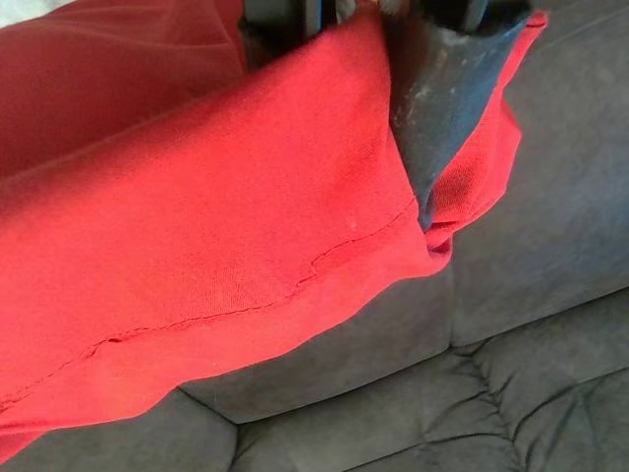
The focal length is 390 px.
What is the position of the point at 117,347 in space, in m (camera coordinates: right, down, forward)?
(-0.041, 0.022, 0.078)

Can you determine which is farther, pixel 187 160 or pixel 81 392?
pixel 81 392

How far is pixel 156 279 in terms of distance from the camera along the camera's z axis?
6.8 centimetres

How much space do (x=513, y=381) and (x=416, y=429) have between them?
0.666 feet

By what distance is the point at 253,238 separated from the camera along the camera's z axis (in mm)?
65

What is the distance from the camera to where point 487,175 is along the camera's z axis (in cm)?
9.1

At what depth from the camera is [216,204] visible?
6.1cm

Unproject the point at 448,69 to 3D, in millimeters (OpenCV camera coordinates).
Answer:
(18, -24, 54)

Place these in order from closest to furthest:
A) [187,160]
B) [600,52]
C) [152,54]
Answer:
[187,160]
[152,54]
[600,52]

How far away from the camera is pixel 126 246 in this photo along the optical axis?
0.063 meters

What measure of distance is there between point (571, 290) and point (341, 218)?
0.746 m

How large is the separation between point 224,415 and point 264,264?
747 millimetres

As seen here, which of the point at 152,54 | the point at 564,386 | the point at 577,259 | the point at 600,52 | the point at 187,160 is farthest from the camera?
the point at 564,386

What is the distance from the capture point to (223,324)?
0.249ft

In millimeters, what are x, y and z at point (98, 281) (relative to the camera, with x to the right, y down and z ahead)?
(-38, 7, 67)

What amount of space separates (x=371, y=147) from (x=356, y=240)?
0.68 inches

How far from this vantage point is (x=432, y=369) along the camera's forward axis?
0.746 metres

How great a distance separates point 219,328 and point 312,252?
0.025 metres

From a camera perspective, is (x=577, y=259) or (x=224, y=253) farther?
(x=577, y=259)

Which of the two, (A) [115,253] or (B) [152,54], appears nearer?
(A) [115,253]

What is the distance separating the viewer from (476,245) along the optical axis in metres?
0.539

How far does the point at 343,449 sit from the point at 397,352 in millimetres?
215

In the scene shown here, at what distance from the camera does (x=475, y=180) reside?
8.9 centimetres
